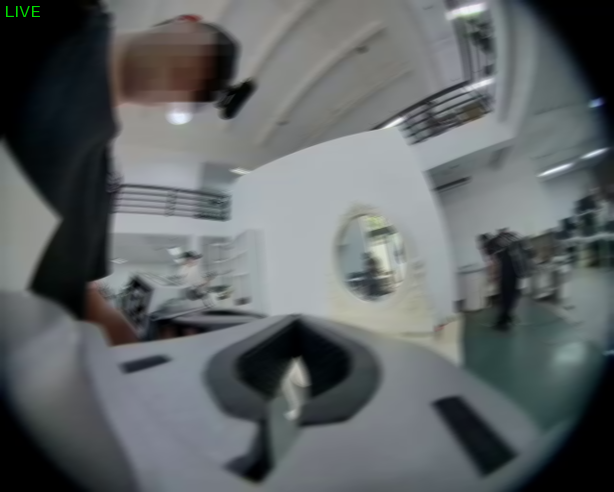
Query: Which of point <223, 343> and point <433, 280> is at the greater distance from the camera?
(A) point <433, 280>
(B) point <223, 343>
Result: (A) point <433, 280>
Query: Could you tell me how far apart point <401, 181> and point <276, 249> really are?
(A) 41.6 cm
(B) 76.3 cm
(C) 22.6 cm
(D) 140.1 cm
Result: (D) 140.1 cm
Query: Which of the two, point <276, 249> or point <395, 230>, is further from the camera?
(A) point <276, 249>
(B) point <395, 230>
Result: (A) point <276, 249>
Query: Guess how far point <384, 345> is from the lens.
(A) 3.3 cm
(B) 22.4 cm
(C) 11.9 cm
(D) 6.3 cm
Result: (D) 6.3 cm
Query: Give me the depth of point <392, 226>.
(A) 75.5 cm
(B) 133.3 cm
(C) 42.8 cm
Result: (A) 75.5 cm
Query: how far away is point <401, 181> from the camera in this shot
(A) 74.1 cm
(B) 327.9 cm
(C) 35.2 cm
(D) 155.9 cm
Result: (A) 74.1 cm
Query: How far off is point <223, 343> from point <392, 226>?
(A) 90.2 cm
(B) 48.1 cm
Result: (A) 90.2 cm
